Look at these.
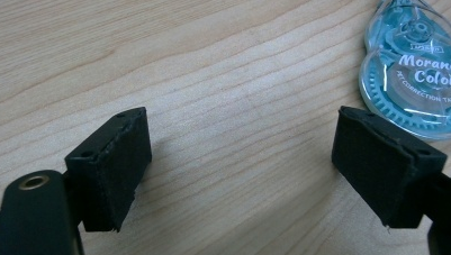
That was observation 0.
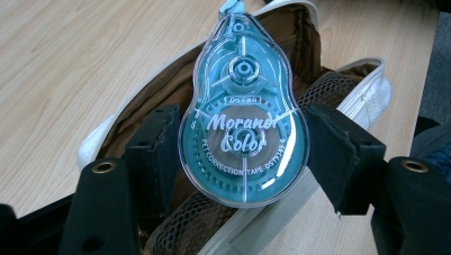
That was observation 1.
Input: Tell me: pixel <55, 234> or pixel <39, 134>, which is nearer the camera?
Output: pixel <55, 234>
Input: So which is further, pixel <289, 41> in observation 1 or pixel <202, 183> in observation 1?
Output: pixel <289, 41> in observation 1
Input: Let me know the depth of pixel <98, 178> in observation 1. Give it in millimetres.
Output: 68
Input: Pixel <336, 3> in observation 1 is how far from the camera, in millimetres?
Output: 319
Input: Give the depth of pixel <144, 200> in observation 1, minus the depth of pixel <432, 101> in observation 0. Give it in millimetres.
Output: -24
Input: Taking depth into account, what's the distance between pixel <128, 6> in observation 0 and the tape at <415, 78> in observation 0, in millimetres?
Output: 148
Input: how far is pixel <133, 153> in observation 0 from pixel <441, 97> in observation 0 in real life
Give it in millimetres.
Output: 126
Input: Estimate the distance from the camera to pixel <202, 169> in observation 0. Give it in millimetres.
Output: 102
